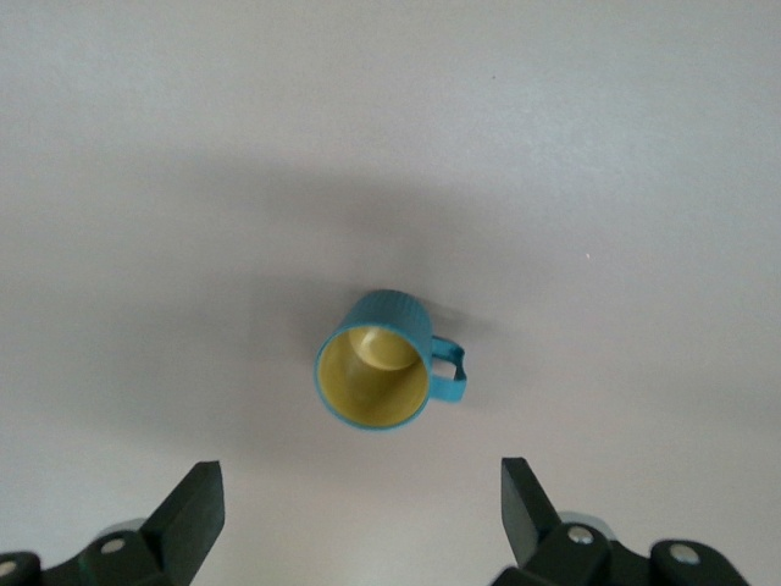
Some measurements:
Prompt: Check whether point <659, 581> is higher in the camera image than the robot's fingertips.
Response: No.

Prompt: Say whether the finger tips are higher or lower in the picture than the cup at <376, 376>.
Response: Lower.

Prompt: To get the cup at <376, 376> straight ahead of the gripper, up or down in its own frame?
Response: Down.

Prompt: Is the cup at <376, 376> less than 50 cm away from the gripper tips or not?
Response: Yes.

